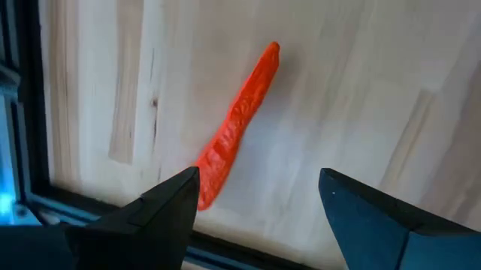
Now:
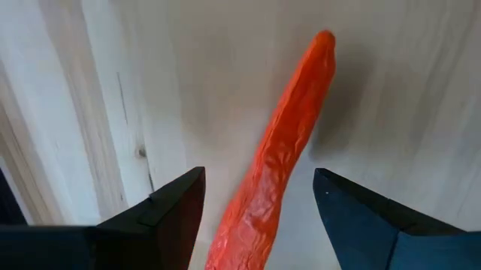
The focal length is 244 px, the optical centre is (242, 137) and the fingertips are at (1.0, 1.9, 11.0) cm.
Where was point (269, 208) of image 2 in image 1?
[231, 142]
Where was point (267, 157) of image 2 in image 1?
[234, 108]
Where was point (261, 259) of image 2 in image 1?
[220, 180]
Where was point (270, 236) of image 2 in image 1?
[229, 164]
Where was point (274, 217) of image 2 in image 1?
[233, 151]
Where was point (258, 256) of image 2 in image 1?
[218, 177]
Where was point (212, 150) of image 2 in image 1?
[200, 108]
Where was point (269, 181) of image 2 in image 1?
[233, 124]
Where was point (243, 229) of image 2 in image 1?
[212, 154]
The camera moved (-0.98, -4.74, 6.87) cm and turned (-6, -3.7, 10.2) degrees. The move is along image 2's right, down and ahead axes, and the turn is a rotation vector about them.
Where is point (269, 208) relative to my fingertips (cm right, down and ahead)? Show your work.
Same point in image 1: (231, 142)
Lens distortion: small
Without the rotation = (231, 142) rotated by (6, 3.7, -10.2) degrees = (245, 117)
Disparity in y = 117 - 208 = -91 px
Pixels from centre = 117 - 137 = -20 px
Depth = (focal length · move down - pixels from centre · move ahead) / disparity = (244 · (-4.74) - (-20) · 6.87) / (-91) = (-1156.56 - (-137.4)) / (-91) = -1019.16 / (-91) = 11.2 cm
Right of the camera = (x - centre x) · depth / focal length = (269 - 242) · 11.2 / 244 = 1.2 cm
Down from the camera = (y - centre y) · depth / focal length = (208 - 137) · 11.2 / 244 = 3.3 cm
From the fingertips = (right, down, depth) - fingertips = (1.2, 3.3, 11.2) - (1.0, 1.9, 11.0) = (0.2, 1.4, 0.2) cm
If I closed now, would that point be between the fingertips? maybe
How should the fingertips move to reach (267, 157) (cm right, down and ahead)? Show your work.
Same point in image 1: (234, 108)
Lens distortion: small
Without the rotation = (234, 108) rotated by (6, 3.7, -10.2) degrees = (242, 82)
Disparity in y = 82 - 157 = -75 px
Pixels from centre = 82 - 137 = -55 px
Depth = (focal length · move down - pixels from centre · move ahead) / disparity = (244 · (-4.74) - (-55) · 6.87) / (-75) = (-1156.56 - (-377.85)) / (-75) = -778.71 / (-75) = 10.4 cm
Right of the camera = (x - centre x) · depth / focal length = (267 - 242) · 10.4 / 244 = 1.1 cm
Down from the camera = (y - centre y) · depth / focal length = (157 - 137) · 10.4 / 244 = 0.9 cm
From the fingertips = (right, down, depth) - fingertips = (1.1, 0.9, 10.4) - (1.0, 1.9, 11.0) = (0.1, -1.0, -0.6) cm
If I closed now, would that point be between the fingertips? maybe
